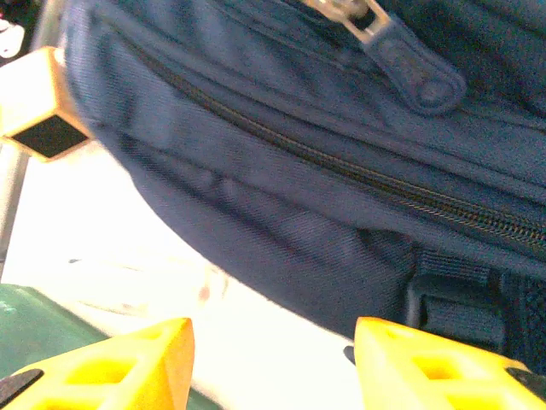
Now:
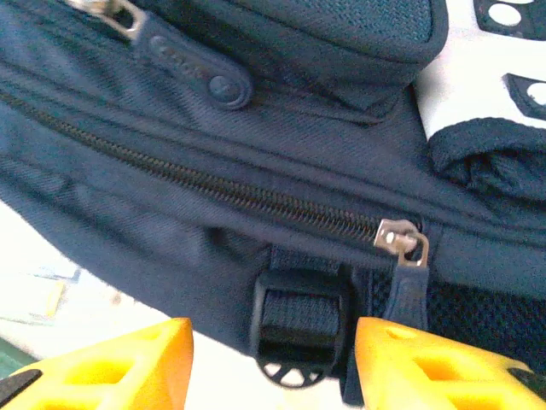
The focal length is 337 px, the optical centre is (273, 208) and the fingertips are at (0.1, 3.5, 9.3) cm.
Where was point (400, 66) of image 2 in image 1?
out of view
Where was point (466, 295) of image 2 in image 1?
out of view
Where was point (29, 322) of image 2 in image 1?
[121, 312]
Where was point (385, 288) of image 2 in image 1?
[538, 297]
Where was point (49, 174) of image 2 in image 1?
[198, 170]
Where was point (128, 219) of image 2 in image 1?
[277, 216]
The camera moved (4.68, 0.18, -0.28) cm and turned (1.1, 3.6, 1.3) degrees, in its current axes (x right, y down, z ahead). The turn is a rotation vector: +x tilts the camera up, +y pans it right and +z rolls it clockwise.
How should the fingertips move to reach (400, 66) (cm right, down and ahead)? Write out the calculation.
Match in image 1: out of view, so can't triangulate
Depth ≈ 8.8 cm
Right of the camera = (x - centre x) * depth / focal length = (400 - 273) * 8.8 / 337 = 3.3 cm
Down from the camera = (y - centre y) * depth / focal length = (66 - 208) * 8.8 / 337 = -3.7 cm
Offset = (right, down, depth) - fingertips = (3.3, -3.7, 8.8) - (0.1, 3.5, 9.3) = (3.2, -7.2, -0.5) cm
Between the fingers? no
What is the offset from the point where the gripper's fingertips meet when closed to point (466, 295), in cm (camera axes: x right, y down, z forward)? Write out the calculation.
Match in image 1: out of view, so can't triangulate
Depth ≈ 11.2 cm
Right of the camera = (x - centre x) * depth / focal length = (466 - 273) * 11.2 / 337 = 6.4 cm
Down from the camera = (y - centre y) * depth / focal length = (295 - 208) * 11.2 / 337 = 2.9 cm
Offset = (right, down, depth) - fingertips = (6.4, 2.9, 11.2) - (0.1, 3.5, 9.3) = (6.3, -0.6, 1.9) cm
Between the fingers? no
